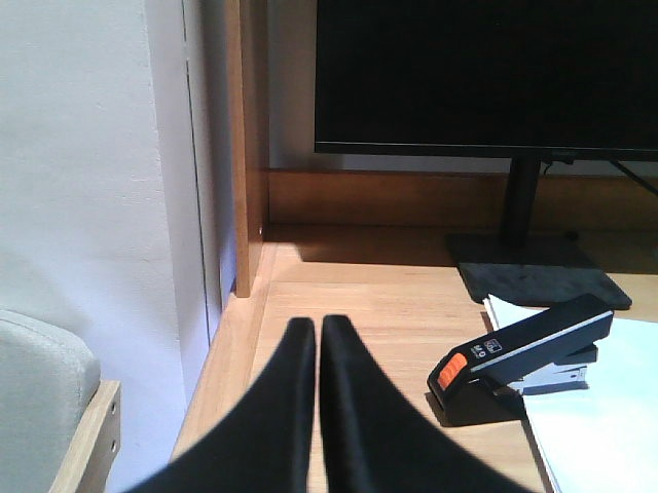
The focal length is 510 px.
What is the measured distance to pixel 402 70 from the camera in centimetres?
51.2

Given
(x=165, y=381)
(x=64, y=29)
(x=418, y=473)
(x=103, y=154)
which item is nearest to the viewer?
(x=418, y=473)

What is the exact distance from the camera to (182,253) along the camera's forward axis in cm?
56.2

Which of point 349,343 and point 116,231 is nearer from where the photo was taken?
point 349,343

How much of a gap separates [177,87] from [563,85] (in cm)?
39.2

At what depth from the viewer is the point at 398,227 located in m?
0.727

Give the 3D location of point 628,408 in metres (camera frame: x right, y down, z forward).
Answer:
(0.253, 0.142, 0.404)

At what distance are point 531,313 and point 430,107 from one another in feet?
0.773

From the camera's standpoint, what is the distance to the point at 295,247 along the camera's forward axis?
67.1 cm

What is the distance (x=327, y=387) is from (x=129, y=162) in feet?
1.416

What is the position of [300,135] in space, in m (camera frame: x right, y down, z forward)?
(-0.016, -0.135, 0.723)

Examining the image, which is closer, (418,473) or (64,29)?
(418,473)

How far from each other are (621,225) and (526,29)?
0.379 m

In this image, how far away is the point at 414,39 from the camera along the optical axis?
0.501 metres

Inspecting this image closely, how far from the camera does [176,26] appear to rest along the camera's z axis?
51.4 cm

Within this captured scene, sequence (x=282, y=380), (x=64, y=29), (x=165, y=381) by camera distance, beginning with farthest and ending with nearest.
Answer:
(x=165, y=381)
(x=64, y=29)
(x=282, y=380)

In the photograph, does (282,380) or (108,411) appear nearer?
(282,380)

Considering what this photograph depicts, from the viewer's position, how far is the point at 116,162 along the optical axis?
47.7cm

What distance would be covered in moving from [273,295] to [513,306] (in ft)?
0.831

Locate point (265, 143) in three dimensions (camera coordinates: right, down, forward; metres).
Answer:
(-0.061, -0.115, 0.672)

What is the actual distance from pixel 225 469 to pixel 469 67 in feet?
1.681

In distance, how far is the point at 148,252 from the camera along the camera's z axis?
0.524 m

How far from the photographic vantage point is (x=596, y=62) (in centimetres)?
49.7
